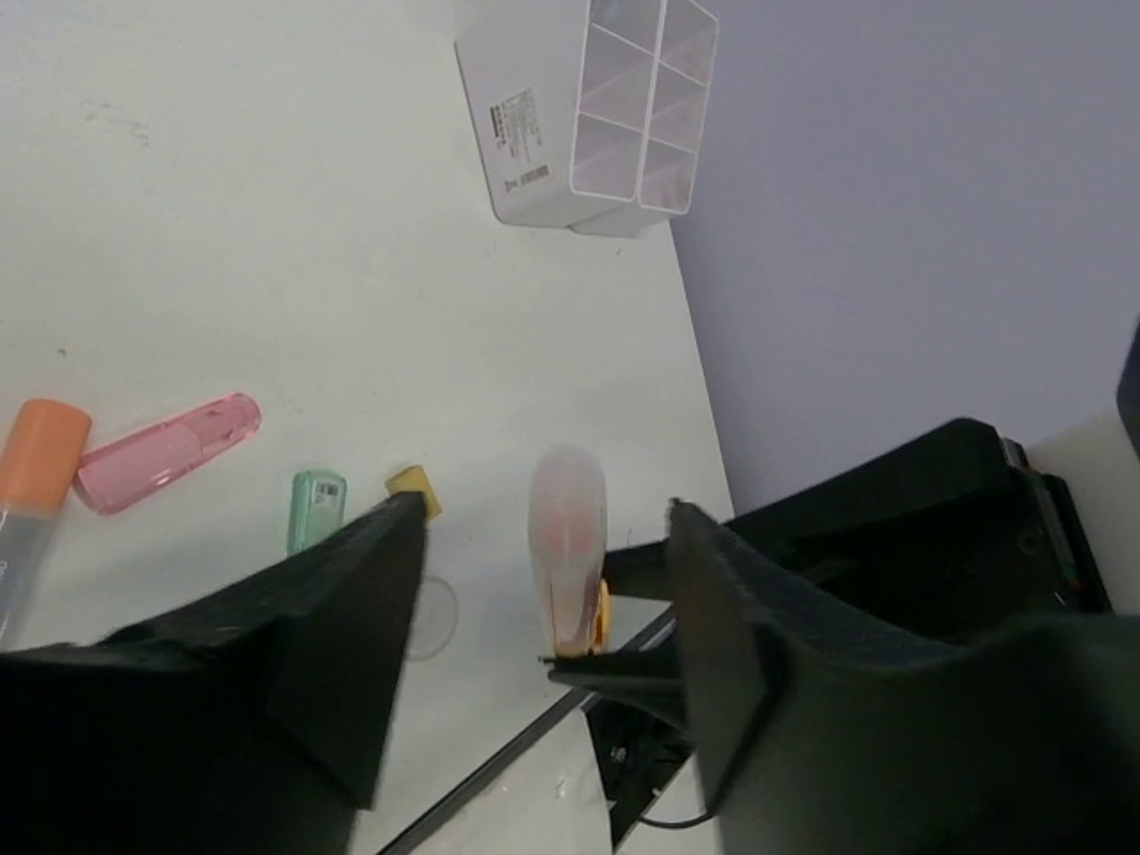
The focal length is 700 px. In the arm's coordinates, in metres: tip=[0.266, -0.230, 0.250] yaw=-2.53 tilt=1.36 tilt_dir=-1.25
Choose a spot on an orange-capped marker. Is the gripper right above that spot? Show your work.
Orange-capped marker: pixel (48, 431)
Where the gripper would land: (97, 582)
Offset right in the picture ≈ -0.033 m
Offset up in the picture ≈ 0.052 m
Picture right, in the arm's axes = (cos(yaw), sin(yaw)) = (cos(-2.53), sin(-2.53)) = (-0.819, -0.574)
Picture up, in the arm's axes = (-sin(yaw), cos(yaw)) = (0.574, -0.819)
Move = offset right * picture right + offset up * picture up = -0.033 * (-0.819, -0.574) + 0.052 * (0.574, -0.819) = (0.057, -0.024) m
Target = tip + move = (0.266, -0.230) + (0.057, -0.024) = (0.323, -0.254) m
Distance to move = sqrt(0.057^2 + (-0.024)^2) = 0.062 m
Lined up (within 0.02 m)? 0.062 >= 0.02, so no
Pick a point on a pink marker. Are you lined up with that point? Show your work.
Pink marker: pixel (120, 472)
Where the gripper would land: (97, 582)
Offset right in the picture ≈ -0.006 m, ignoring height (the point only appears right of the landing spot because of the viewpoint)
Offset up in the picture ≈ 0.042 m
Picture right, in the arm's axes = (cos(yaw), sin(yaw)) = (cos(-2.53), sin(-2.53)) = (-0.819, -0.574)
Picture up, in the arm's axes = (-sin(yaw), cos(yaw)) = (0.574, -0.819)
Move = offset right * picture right + offset up * picture up = -0.006 * (-0.819, -0.574) + 0.042 * (0.574, -0.819) = (0.029, -0.031) m
Target = tip + move = (0.266, -0.230) + (0.029, -0.031) = (0.295, -0.261) m
Distance to move = sqrt(0.029^2 + (-0.031)^2) = 0.042 m
Lined up (within 0.02 m)? 0.042 >= 0.02, so no
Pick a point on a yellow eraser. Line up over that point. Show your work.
Yellow eraser: pixel (410, 476)
Where the gripper would land: (97, 582)
Offset right in the picture ≈ 0.146 m
Offset up in the picture ≈ 0.076 m
Picture right, in the arm's axes = (cos(yaw), sin(yaw)) = (cos(-2.53), sin(-2.53)) = (-0.819, -0.574)
Picture up, in the arm's axes = (-sin(yaw), cos(yaw)) = (0.574, -0.819)
Move = offset right * picture right + offset up * picture up = 0.146 * (-0.819, -0.574) + 0.076 * (0.574, -0.819) = (-0.076, -0.146) m
Target = tip + move = (0.266, -0.230) + (-0.076, -0.146) = (0.190, -0.376) m
Distance to move = sqrt((-0.076)^2 + (-0.146)^2) = 0.165 m
Lined up before the move (within 0.02 m)? 0.165 >= 0.02, so no
